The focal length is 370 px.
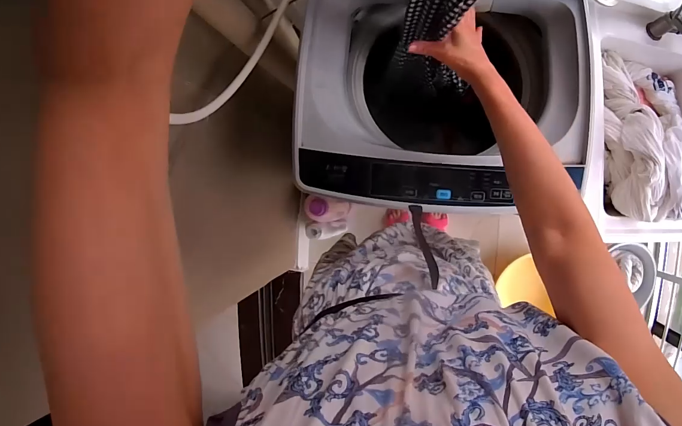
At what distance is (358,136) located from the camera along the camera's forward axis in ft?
2.100

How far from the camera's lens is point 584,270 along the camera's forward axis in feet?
0.922

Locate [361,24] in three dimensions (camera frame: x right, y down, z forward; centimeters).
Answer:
(3.6, -41.3, 73.9)

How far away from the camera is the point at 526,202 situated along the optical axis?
38.5 cm

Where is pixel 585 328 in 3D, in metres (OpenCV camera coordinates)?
(0.198, 0.106, 0.251)

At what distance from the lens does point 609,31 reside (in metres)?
0.595

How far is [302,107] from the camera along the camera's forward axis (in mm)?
627

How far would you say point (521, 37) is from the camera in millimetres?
662

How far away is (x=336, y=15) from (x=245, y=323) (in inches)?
55.96

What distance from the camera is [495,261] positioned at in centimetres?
141.8

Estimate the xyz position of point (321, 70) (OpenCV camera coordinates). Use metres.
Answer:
(-0.039, -0.248, 0.615)

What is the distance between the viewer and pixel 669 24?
0.470 metres

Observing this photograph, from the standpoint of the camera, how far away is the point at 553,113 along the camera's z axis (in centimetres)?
56.2
